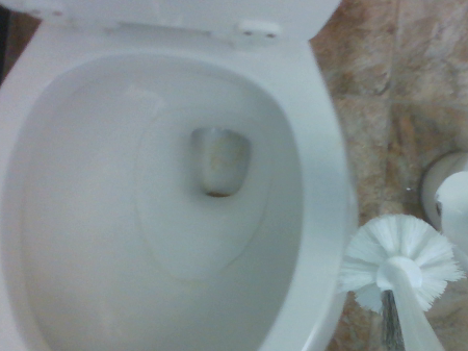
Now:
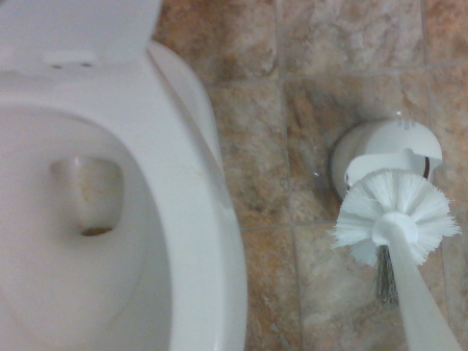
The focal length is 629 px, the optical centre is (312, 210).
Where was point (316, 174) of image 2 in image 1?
[408, 189]
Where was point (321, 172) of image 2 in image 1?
[413, 188]
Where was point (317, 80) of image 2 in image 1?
[422, 107]
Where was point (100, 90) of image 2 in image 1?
[270, 62]
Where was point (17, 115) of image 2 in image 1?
[189, 75]
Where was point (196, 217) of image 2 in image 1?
[329, 177]
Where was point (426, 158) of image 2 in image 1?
out of view
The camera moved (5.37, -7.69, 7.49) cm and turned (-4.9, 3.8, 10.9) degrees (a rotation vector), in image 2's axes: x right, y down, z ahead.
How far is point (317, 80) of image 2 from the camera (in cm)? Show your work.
Same point in image 1: (422, 107)
Lens distortion: small
With the camera's turn undone = (422, 107) rotated by (4.9, -3.8, -10.9) degrees = (355, 37)
Parallax in y = 37 − 80 = -43 px
Pixels from centre = 37 − 210 = -173 px
Depth = (focal length × move down − pixels from centre × move ahead) ÷ parallax = (629 × (-7.69) − (-173) × 7.49) ÷ (-43) = (-4837.01 − (-1295.77)) ÷ (-43) = -3541.24 ÷ (-43) = 82.4 cm
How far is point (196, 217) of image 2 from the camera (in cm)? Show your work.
Same point in image 1: (329, 177)
Lens distortion: small
With the camera's turn undone = (329, 177) rotated by (4.9, -3.8, -10.9) degrees = (276, 124)
Parallax in y = 124 − 217 = -93 px
Pixels from centre = 124 − 210 = -86 px
Depth = (focal length × move down − pixels from centre × move ahead) ÷ parallax = (629 × (-7.69) − (-86) × 7.49) ÷ (-93) = (-4837.01 − (-644.14)) ÷ (-93) = -4192.87 ÷ (-93) = 45.1 cm
